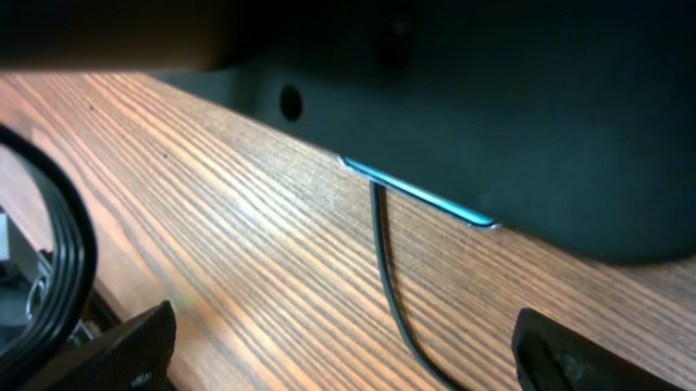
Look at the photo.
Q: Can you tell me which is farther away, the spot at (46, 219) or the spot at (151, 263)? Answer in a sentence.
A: Comparing how far the spot at (46, 219) and the spot at (151, 263) are from the camera, the farther is the spot at (46, 219).
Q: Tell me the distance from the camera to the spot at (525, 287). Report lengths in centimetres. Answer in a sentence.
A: From the viewpoint of this photo, the spot at (525, 287) is 12.7 centimetres away.
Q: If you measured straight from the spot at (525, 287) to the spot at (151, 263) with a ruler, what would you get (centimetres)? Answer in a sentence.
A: The distance of the spot at (525, 287) from the spot at (151, 263) is about 27.0 centimetres.
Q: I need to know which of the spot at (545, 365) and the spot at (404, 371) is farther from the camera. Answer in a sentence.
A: Measured from the camera, the farther of the spot at (545, 365) and the spot at (404, 371) is the spot at (404, 371).
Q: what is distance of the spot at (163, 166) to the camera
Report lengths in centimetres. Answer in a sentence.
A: The distance from the camera to the spot at (163, 166) is 24.5 centimetres.
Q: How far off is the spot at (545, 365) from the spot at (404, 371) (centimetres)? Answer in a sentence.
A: The Euclidean distance from the spot at (404, 371) to the spot at (545, 365) measures 9.6 centimetres.
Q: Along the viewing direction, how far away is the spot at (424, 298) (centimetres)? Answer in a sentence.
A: The spot at (424, 298) lies at roughly 15.1 centimetres from the camera.
